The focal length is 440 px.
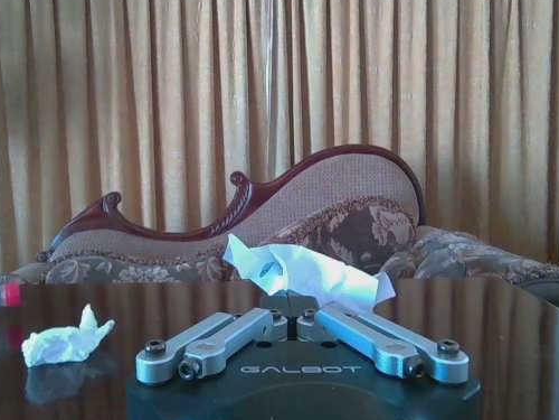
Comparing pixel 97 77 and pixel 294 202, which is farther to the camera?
pixel 97 77

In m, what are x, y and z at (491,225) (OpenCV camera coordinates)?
(1.182, 0.086, 2.476)

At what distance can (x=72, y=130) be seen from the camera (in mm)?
2374

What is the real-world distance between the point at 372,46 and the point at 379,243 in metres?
1.300

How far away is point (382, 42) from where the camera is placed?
7.867ft

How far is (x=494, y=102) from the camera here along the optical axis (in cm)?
244.1

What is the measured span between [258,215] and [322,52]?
1.067m

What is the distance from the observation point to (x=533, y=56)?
241.8 centimetres

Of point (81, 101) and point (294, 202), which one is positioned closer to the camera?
point (294, 202)

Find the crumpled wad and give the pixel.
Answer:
(303, 270)

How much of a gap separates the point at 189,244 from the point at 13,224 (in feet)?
4.092

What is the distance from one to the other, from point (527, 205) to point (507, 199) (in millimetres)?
113

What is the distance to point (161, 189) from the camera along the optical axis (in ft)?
7.965

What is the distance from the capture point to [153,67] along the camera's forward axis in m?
2.350

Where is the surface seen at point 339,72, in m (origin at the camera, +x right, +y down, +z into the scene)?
(0.329, -0.761, 2.415)

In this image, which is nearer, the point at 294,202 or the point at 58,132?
the point at 294,202

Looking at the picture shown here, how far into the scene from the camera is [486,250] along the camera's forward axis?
1.327 meters

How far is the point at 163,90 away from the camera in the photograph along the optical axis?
2.357 meters
